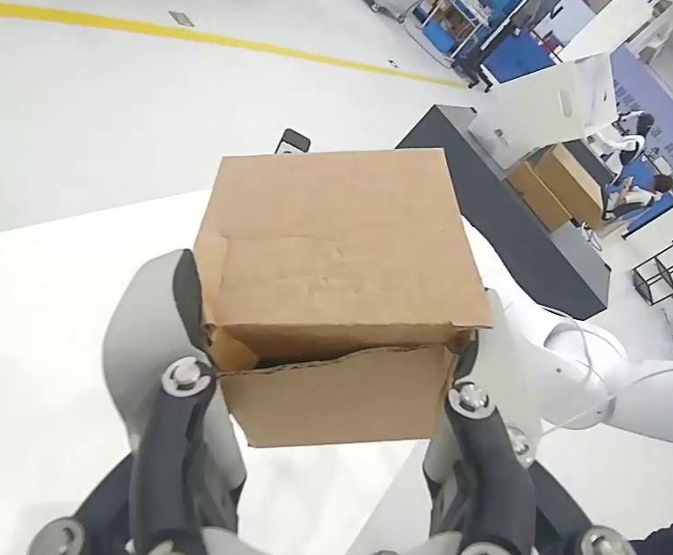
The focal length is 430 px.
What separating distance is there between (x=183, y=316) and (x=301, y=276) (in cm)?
3.3

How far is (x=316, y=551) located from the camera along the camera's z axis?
519 mm

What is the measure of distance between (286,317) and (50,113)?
6.114ft

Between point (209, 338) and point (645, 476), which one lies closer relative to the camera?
point (209, 338)

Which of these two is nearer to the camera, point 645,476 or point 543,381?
point 543,381

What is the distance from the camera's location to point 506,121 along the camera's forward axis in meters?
1.225

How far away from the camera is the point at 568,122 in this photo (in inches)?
45.14

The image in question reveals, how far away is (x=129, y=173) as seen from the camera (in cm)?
160.3

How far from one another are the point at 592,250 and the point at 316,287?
1.582 m

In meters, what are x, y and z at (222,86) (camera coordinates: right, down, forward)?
(-0.629, -1.050, 2.341)

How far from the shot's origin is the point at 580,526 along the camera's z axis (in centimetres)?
7.7

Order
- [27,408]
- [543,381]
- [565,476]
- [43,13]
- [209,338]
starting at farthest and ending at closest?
[565,476], [43,13], [543,381], [27,408], [209,338]

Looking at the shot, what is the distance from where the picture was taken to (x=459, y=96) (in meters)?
5.834

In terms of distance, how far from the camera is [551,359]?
494mm

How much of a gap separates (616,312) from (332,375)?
18.237ft

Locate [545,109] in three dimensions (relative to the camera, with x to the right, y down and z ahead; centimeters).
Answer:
(56.7, -45.5, 115.4)

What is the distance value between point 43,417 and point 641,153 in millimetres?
6567

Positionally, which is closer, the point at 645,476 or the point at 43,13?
the point at 43,13

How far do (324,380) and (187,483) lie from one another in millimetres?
48

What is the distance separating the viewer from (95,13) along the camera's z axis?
2.019 metres

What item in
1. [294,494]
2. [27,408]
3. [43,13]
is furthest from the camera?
[43,13]

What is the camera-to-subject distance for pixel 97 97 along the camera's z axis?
1723mm

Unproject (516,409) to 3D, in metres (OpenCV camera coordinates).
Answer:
(0.040, 0.029, 0.093)
